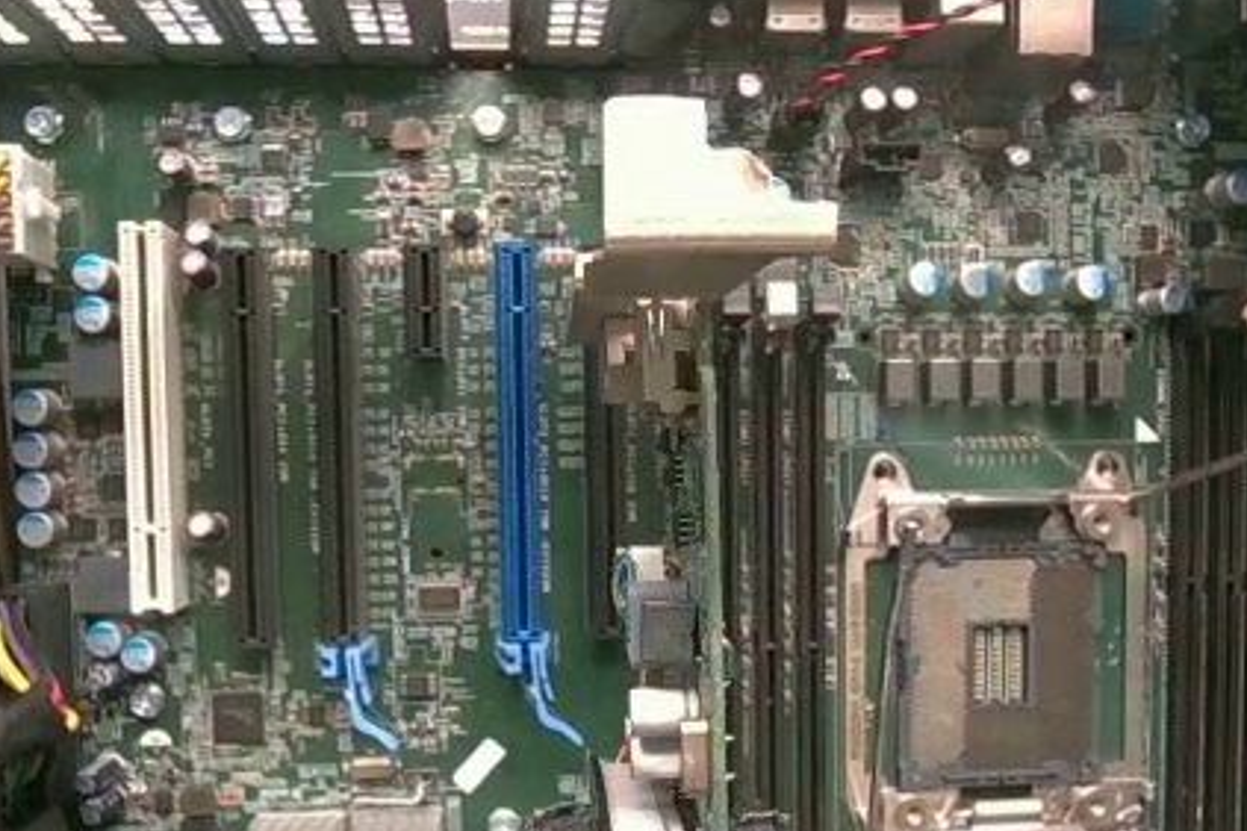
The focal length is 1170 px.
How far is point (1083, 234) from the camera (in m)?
0.281
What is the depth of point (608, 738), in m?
0.278
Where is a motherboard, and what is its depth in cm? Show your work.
Position in the image: (402, 543)
Opposite edges: (20, 525), (1164, 536)
Size in pixels = sqrt((1164 - 20)^2 + (536 - 525)^2) = 1144 px
Actual size ≈ 27.0 cm
Distance from the camera = focal length * actual size / size in pixels = 1170 * 27.0 / 1144 = 27.6 cm
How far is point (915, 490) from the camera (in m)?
0.280
